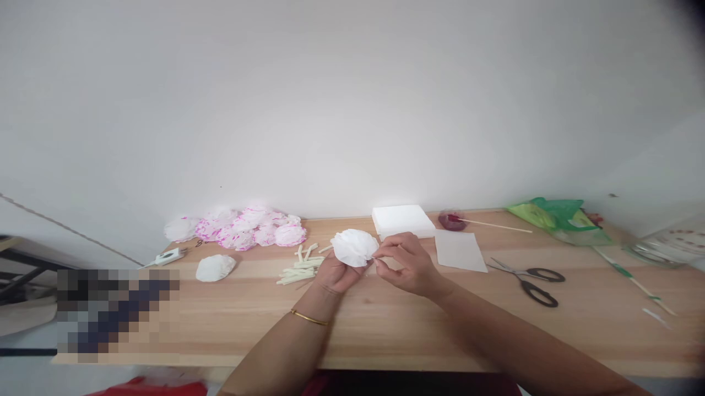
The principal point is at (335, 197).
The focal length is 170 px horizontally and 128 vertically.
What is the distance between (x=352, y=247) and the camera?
1.016 feet

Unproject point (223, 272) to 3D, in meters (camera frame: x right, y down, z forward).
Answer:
(-0.273, 0.242, 0.426)

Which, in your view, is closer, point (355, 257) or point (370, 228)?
point (355, 257)

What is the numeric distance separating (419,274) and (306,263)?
0.854 feet

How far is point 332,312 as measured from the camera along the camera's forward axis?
309 millimetres

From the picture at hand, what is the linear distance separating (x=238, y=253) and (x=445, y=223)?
1.894ft

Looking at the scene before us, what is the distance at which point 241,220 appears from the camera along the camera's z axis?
477 millimetres

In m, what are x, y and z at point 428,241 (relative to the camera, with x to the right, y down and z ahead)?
(0.241, 0.147, 0.449)

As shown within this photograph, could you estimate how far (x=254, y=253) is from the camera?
1.571 feet

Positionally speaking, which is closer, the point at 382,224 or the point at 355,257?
the point at 355,257

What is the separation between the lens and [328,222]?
539 millimetres

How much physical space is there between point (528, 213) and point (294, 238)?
0.631m

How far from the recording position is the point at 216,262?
426mm

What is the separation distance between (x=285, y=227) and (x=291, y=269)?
0.460 ft

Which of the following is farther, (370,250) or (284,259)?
(284,259)

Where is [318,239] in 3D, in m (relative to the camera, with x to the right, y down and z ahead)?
(-0.046, 0.153, 0.489)

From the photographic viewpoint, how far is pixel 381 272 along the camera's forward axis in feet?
0.888

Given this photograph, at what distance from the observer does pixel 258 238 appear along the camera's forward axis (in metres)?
0.484

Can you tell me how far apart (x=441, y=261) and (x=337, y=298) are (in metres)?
0.255

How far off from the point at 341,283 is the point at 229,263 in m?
0.299

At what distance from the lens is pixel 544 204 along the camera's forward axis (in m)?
0.435
